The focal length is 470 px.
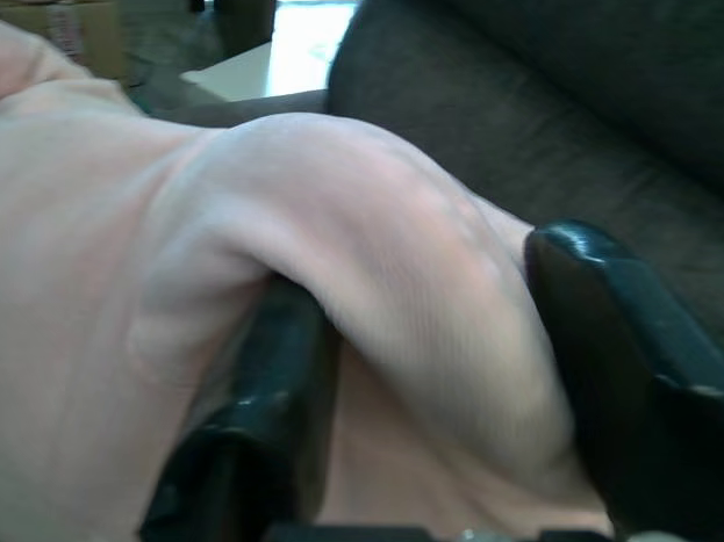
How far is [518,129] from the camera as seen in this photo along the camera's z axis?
49.1cm

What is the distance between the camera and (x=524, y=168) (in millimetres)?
489

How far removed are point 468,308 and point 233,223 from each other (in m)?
0.04

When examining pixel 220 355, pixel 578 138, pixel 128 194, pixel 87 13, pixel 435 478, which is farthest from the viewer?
pixel 87 13

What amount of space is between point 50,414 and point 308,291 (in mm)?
77

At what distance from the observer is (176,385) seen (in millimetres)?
84

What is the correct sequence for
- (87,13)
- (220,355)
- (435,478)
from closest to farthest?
1. (220,355)
2. (435,478)
3. (87,13)

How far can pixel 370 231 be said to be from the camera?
2.58 inches

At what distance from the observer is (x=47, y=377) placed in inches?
4.16

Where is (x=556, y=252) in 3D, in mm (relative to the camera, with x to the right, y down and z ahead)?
(30, -3, 73)

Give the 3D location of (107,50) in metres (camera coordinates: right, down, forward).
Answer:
(-0.588, -0.511, 1.075)

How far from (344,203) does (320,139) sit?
0.01m

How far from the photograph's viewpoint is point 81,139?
13.8 cm

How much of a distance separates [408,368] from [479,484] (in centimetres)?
2.7

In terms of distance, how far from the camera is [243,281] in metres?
0.07

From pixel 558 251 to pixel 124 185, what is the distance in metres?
0.10

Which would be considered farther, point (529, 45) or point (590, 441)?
point (529, 45)

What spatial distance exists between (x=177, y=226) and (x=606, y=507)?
0.08 m

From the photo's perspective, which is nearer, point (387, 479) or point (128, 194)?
point (387, 479)

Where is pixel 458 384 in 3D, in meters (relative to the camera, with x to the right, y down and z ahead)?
(0.013, 0.015, 0.064)

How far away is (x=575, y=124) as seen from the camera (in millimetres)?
465

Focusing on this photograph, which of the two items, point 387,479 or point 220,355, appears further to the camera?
point 387,479

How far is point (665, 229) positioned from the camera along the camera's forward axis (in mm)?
430
